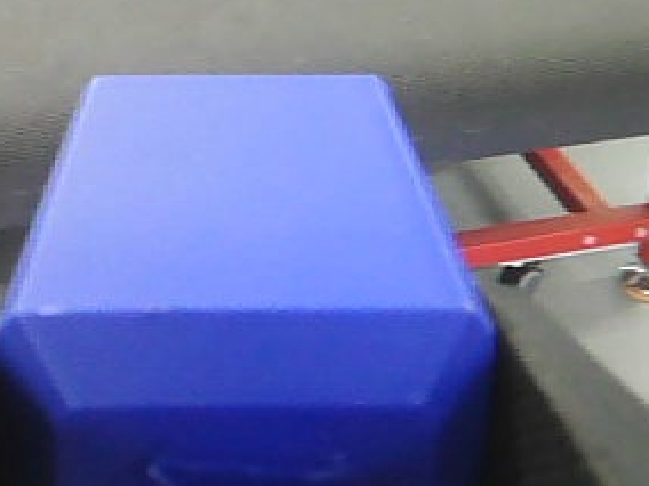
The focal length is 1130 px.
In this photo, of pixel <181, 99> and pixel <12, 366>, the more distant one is pixel <181, 99>.
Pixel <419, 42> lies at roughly 29 in from the camera.
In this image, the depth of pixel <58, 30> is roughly 29 in.
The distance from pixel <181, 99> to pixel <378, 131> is 1 in.
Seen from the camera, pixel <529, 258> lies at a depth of 68 in.
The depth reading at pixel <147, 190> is 4 in.
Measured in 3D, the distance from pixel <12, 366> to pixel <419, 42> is 26 in.
